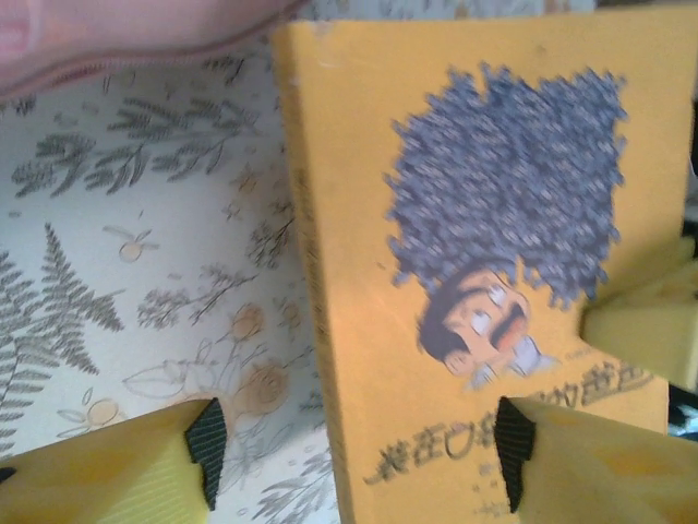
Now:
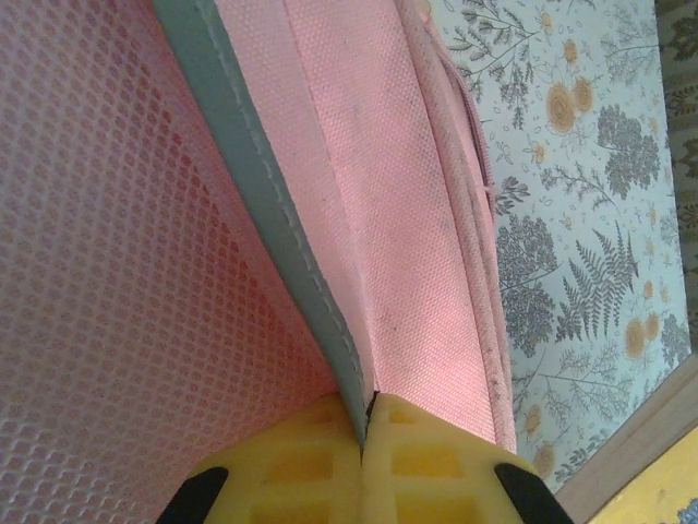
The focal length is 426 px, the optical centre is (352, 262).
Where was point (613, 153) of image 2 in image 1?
out of view
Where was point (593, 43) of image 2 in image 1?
out of view
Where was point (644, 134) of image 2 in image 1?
out of view
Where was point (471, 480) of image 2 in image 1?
on the gripper
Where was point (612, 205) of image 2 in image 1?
out of view
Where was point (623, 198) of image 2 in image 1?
out of view
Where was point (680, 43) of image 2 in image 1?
out of view
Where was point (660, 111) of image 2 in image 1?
out of view
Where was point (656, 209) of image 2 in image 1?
out of view
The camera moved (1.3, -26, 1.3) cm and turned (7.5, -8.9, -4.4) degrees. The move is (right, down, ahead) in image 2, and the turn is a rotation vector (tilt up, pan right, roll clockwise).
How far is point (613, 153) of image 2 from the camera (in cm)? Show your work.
Match in image 1: out of view, so can't triangulate
Depth ≈ 39.9 cm
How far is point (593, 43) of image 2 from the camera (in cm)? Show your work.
Match in image 1: out of view, so can't triangulate
Depth ≈ 38.3 cm
